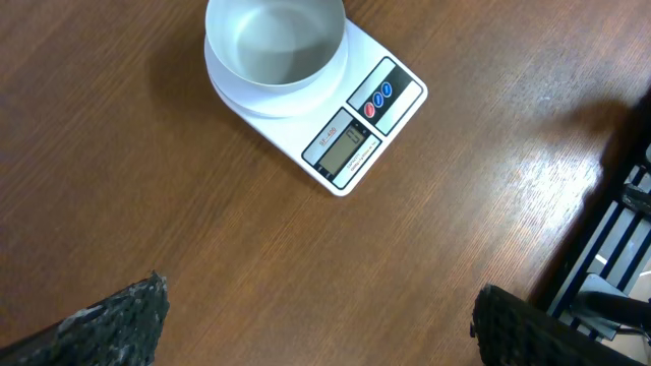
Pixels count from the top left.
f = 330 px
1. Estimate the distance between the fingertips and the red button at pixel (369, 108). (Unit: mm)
Roughly 276 millimeters.
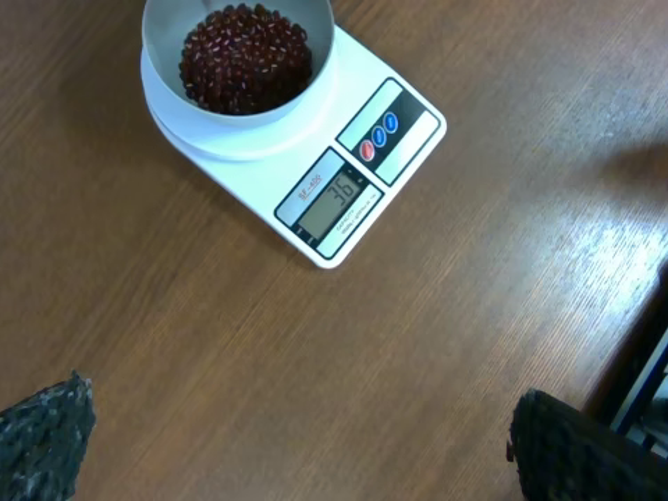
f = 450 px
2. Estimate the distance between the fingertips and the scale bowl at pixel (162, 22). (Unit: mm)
Roughly 288 millimeters.
